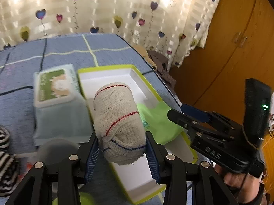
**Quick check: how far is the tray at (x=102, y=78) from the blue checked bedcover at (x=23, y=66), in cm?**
~25.7 centimeters

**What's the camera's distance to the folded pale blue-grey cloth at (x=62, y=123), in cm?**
Looks like 15.0 centimeters.

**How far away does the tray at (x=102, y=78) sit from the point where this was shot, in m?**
Around 0.297 meters.

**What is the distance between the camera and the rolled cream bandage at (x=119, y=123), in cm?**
I'd say 9.9 centimeters.

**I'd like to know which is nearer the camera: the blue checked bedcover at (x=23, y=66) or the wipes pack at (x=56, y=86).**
The wipes pack is closer.

